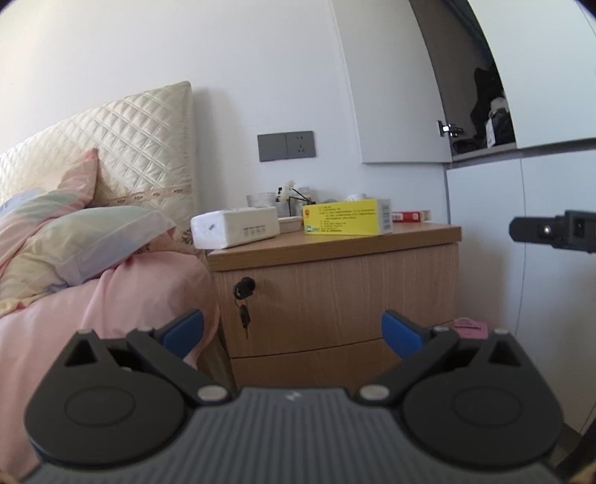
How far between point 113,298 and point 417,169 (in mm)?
934

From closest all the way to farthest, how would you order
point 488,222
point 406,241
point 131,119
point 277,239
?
1. point 406,241
2. point 277,239
3. point 131,119
4. point 488,222

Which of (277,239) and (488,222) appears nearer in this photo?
(277,239)

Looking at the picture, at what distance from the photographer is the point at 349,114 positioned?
0.818 metres

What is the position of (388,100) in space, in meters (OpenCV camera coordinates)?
(0.312, -0.495, 0.800)

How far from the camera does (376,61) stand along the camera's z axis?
77.3cm

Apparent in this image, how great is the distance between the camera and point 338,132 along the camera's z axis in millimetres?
825

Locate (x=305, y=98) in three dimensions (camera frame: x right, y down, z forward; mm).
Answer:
(30, -479, 798)

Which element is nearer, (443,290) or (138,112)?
(443,290)

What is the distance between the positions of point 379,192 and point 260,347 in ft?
2.151

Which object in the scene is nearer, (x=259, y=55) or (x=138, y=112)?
(x=138, y=112)

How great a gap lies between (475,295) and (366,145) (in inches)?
24.44

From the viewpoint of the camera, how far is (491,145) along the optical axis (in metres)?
0.661

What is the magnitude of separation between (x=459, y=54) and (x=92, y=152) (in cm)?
138.9

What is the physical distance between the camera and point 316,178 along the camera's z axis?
839mm

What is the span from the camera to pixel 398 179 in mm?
866

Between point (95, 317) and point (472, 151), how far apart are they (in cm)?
101.0

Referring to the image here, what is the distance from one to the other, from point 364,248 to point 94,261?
42.0 cm

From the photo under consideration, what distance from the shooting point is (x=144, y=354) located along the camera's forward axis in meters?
0.072

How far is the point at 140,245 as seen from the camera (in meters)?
0.439

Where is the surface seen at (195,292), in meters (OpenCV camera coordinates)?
(-0.197, 0.089, 0.511)

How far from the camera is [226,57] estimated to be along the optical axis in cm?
74.6

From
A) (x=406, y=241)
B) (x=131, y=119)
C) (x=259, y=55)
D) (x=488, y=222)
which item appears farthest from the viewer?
(x=259, y=55)
